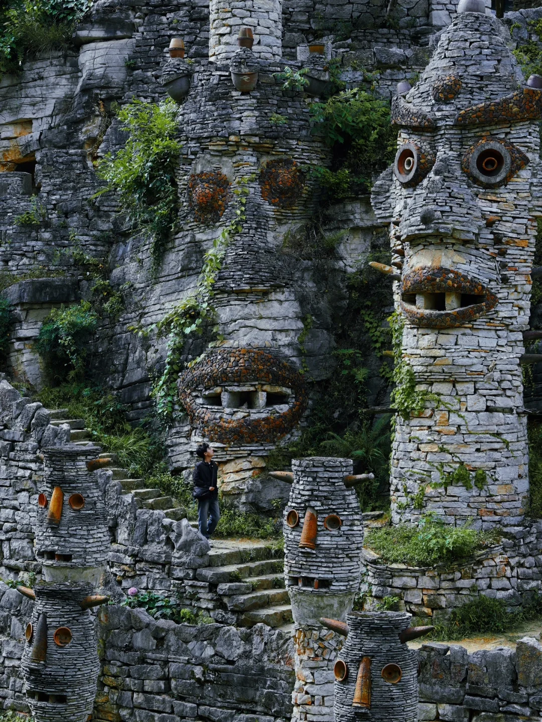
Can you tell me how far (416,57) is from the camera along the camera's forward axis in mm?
20234

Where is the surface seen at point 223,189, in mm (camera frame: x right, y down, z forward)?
(-661, -2361, 18625)

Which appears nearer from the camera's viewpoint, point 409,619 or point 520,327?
point 409,619

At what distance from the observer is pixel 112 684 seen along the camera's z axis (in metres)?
15.1

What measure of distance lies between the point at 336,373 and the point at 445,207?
3892mm

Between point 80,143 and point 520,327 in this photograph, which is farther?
point 80,143

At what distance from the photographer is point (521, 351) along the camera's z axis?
1540 cm

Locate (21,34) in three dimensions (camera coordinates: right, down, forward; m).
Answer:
(-4.32, -5.65, 23.39)

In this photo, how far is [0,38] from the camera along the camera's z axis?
2362cm

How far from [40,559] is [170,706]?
2170 millimetres

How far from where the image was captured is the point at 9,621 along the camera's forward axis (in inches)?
634

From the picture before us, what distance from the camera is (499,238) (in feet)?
50.2

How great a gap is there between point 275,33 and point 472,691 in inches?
412

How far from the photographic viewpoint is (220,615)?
1503 centimetres

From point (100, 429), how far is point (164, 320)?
5.74 ft

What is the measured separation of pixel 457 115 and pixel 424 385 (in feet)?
10.1

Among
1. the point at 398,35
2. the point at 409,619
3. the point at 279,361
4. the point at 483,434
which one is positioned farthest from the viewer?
the point at 398,35

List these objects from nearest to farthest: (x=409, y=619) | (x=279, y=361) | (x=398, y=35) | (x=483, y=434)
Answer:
(x=409, y=619), (x=483, y=434), (x=279, y=361), (x=398, y=35)

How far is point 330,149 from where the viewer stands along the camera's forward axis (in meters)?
19.3

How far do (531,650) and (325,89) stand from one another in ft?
31.9

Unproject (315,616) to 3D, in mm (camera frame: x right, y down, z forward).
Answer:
(416, 2365, 12500)

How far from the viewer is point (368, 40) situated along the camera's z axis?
2142cm
